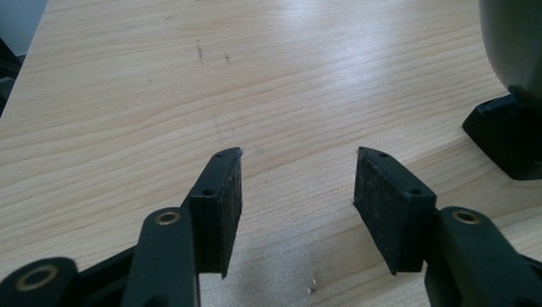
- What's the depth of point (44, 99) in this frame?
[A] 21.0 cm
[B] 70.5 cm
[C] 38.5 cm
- A
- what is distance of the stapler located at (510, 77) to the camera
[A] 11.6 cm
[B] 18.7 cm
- A
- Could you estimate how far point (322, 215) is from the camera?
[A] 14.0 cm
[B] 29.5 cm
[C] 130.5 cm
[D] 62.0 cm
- A
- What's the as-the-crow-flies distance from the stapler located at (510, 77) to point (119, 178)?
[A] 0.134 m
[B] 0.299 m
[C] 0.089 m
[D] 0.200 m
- D
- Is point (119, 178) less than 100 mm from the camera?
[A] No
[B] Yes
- A
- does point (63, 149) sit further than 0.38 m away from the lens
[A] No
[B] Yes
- A
